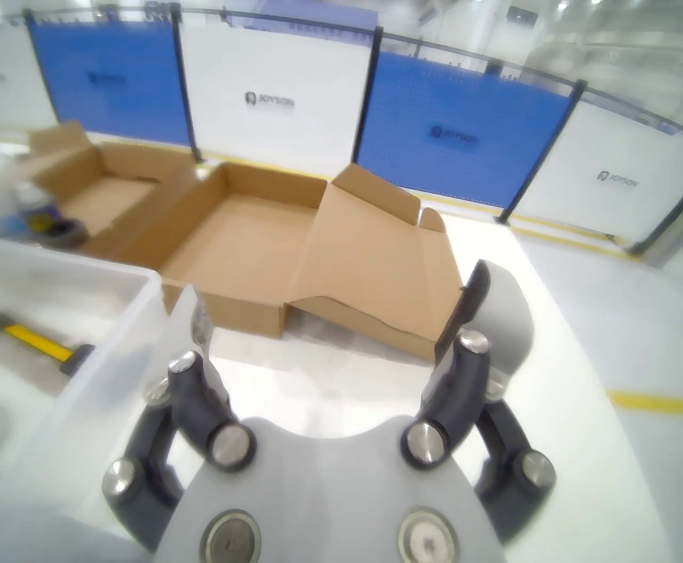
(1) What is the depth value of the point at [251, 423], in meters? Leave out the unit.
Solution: 0.063
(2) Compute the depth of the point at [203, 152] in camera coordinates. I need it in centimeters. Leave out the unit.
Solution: 234.4
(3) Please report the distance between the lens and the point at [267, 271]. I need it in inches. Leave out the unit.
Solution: 15.5
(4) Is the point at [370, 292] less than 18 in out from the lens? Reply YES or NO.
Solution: YES
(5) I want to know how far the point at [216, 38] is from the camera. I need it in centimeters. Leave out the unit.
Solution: 176.1
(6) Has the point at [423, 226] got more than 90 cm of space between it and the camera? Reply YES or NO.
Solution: NO
